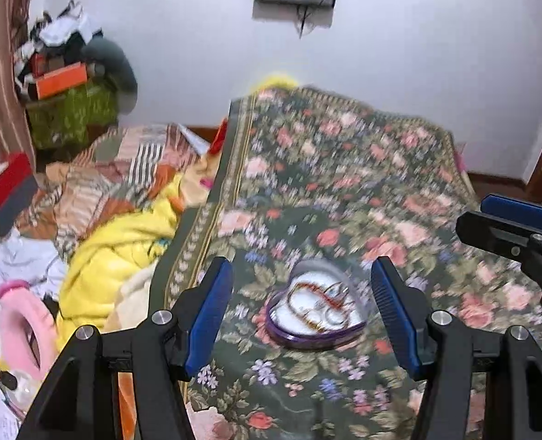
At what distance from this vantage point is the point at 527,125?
134.9cm

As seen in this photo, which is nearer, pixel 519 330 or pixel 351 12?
pixel 519 330

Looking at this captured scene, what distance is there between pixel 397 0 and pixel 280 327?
157.3 centimetres

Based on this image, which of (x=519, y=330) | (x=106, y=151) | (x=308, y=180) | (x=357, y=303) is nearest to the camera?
(x=519, y=330)

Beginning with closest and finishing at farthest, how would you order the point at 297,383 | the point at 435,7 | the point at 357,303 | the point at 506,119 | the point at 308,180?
the point at 297,383 → the point at 357,303 → the point at 308,180 → the point at 435,7 → the point at 506,119

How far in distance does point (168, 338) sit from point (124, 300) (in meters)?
0.284

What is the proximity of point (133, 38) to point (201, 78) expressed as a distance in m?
0.497

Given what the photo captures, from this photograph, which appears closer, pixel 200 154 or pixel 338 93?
pixel 200 154

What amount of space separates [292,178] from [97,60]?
1252 millimetres

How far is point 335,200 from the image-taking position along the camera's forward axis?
465 millimetres

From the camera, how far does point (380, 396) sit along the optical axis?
0.700 ft

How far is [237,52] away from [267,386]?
58.07 inches

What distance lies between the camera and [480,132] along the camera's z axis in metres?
1.454

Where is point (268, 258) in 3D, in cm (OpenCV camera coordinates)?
(-0.3, 4.7, 34.3)

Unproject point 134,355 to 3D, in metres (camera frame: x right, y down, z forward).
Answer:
(-0.038, 0.038, 0.065)

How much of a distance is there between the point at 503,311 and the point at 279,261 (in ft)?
1.007

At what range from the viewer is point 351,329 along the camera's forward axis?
0.246 metres

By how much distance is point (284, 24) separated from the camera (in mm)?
1171

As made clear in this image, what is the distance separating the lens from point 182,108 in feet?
4.890

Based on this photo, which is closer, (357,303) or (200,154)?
(357,303)

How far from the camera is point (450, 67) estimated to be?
3.969ft

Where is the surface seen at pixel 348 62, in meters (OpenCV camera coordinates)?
(0.397, -0.829, 1.280)

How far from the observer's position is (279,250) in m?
0.353
